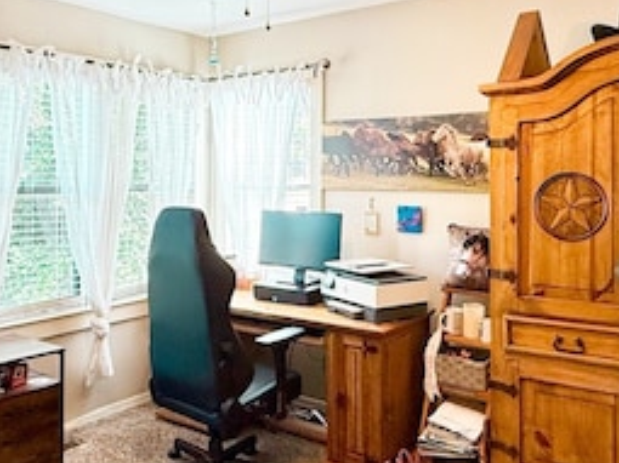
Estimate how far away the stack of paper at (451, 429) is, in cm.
298.6
